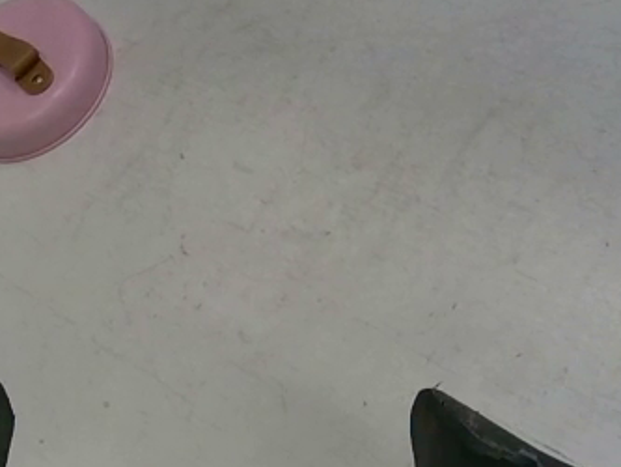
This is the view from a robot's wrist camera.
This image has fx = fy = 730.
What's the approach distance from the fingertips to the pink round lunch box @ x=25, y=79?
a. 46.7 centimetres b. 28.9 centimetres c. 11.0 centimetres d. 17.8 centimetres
b

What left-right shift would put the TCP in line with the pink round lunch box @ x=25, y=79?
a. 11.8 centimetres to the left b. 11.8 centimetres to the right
a

